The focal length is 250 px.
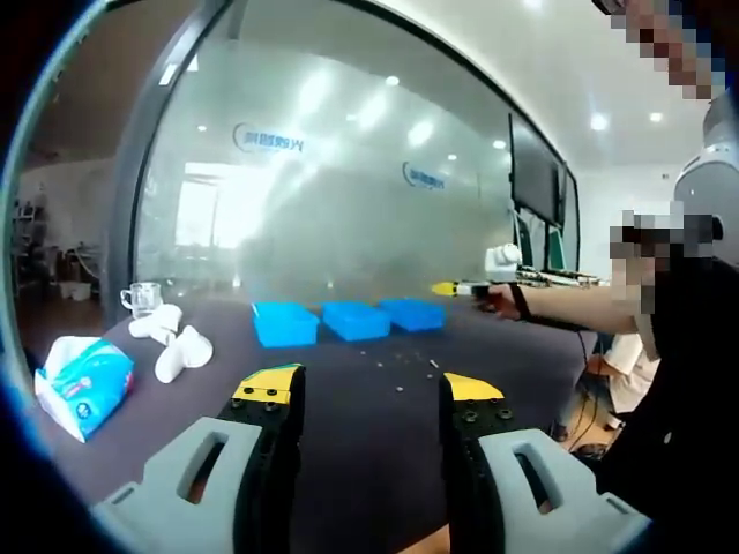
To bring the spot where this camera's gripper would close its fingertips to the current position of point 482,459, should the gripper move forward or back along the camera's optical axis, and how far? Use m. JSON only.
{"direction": "back", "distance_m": 0.075}

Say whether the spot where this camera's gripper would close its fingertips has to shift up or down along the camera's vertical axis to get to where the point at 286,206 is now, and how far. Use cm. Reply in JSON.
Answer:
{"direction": "up", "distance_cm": 25.0}

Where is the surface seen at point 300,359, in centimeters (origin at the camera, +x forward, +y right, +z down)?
(40.5, -13.6, 15.8)

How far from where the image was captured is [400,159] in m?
0.90

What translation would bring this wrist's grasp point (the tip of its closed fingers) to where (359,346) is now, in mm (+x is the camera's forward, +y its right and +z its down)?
(367, -32, 107)

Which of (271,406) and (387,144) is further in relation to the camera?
(387,144)

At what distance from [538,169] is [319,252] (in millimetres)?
1021

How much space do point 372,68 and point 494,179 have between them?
0.93 meters

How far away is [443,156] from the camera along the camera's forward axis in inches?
40.31

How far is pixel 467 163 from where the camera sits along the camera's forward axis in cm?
111.8

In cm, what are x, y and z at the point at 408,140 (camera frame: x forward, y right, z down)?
(91.1, 13.1, -54.2)

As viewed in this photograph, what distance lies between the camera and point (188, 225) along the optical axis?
0.55 meters

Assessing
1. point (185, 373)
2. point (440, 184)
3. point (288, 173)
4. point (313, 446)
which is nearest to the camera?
point (313, 446)

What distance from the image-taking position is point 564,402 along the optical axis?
239 millimetres

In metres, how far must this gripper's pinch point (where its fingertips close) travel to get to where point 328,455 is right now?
0.14

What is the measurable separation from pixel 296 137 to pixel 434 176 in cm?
60.5

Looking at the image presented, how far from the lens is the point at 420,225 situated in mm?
980

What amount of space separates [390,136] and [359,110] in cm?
16.5

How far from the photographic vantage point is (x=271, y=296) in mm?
704

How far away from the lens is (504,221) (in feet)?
4.41

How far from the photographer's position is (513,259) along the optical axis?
0.42 meters

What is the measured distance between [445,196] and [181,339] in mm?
1072

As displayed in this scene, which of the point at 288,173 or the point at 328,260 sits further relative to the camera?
the point at 328,260

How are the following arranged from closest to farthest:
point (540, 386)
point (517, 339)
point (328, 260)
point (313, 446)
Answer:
point (313, 446), point (540, 386), point (517, 339), point (328, 260)

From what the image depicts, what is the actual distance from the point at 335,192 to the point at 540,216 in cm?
89.4

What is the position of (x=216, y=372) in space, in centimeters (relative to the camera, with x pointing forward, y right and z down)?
(29.8, -24.9, 15.7)

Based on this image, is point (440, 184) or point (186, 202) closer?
point (186, 202)
